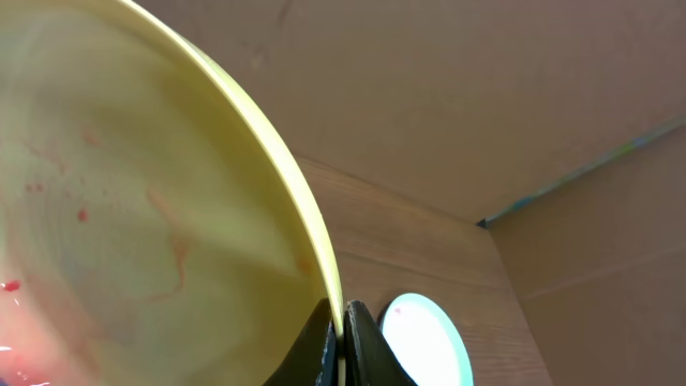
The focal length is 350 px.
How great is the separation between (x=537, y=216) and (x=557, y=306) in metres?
0.20

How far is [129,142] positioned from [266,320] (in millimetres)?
72

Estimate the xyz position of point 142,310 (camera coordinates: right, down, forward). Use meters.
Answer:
(-0.074, 0.044, 0.129)

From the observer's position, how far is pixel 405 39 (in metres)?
0.46

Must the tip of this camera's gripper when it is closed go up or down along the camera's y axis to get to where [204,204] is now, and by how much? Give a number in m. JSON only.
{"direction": "up", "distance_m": 0.031}

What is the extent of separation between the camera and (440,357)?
51.7cm

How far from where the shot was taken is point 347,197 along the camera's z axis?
0.60 meters

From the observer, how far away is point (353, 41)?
45.0 centimetres

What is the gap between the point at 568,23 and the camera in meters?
0.47

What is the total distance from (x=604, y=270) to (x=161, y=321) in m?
0.82

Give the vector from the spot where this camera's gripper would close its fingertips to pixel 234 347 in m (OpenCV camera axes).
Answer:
(-0.036, 0.018, 0.023)

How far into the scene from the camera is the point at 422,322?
0.54 meters

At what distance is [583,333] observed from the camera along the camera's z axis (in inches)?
26.77

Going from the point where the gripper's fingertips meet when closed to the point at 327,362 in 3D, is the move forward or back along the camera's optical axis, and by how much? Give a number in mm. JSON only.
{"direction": "back", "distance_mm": 30}

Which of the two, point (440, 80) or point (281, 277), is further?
point (440, 80)

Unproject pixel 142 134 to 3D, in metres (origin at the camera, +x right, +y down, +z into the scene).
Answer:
(-0.062, -0.018, 0.109)

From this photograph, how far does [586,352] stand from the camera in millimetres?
667

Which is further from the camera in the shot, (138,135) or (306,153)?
(306,153)

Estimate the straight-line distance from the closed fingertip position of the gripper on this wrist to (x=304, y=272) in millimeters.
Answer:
16

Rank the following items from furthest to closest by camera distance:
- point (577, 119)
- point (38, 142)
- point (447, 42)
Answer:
point (577, 119) → point (447, 42) → point (38, 142)

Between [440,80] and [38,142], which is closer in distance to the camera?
[38,142]

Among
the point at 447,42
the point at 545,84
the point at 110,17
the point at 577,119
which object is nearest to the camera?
the point at 110,17

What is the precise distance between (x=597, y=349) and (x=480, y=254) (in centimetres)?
26.6

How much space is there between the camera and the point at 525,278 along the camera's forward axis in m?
0.78

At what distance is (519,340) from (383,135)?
489mm

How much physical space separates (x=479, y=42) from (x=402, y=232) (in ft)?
1.10

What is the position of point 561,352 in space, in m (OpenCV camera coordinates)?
(0.446, 0.324, 0.695)
